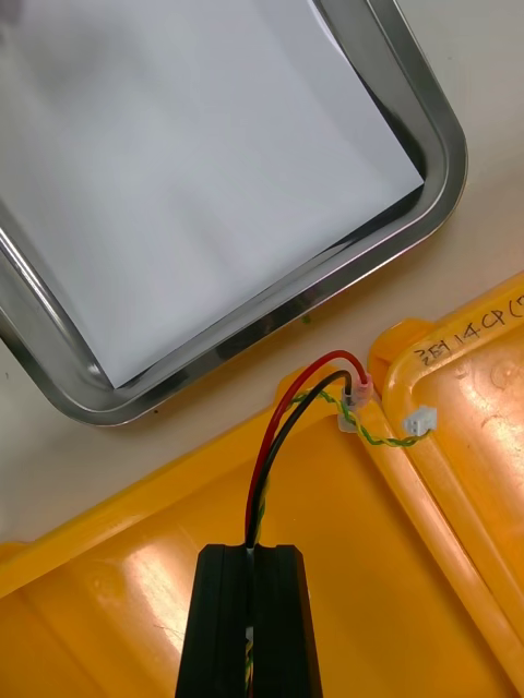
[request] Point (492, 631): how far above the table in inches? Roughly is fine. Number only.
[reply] 3
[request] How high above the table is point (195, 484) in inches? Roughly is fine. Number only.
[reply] 3
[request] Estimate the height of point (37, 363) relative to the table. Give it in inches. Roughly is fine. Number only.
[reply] 1
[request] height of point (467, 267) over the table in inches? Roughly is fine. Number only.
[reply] 0
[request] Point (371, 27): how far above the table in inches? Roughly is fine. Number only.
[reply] 1
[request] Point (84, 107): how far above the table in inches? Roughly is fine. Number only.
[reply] 0
